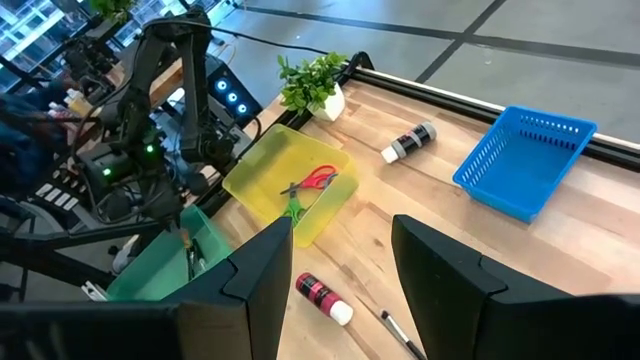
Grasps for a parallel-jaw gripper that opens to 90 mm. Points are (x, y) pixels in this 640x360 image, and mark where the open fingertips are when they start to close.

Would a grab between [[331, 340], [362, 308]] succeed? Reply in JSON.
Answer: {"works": false, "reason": "off_balance"}

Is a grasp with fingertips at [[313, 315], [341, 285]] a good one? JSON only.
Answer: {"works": true}

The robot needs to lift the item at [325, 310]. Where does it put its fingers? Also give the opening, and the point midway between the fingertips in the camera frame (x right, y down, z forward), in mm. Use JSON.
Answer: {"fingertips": [[315, 315], [336, 285]], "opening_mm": 54, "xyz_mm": [13, 186, 497]}

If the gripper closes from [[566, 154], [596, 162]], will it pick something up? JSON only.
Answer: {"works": true}

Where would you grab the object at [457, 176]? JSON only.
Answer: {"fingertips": [[453, 167], [499, 165]]}

